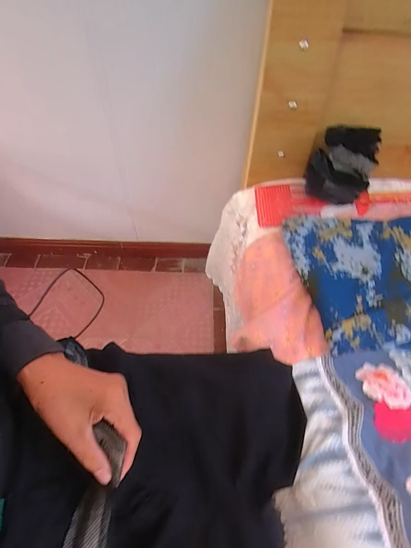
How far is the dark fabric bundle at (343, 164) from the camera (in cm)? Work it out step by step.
Edge pixels: (342, 124), (342, 205)
True size: about 18.9 cm
Size in the image = 205 - 124 = 81 px
Focal length: about 300 px
Depth = focal length * true size / size in the image = 300 * 18.9 / 81 = 70.0 cm
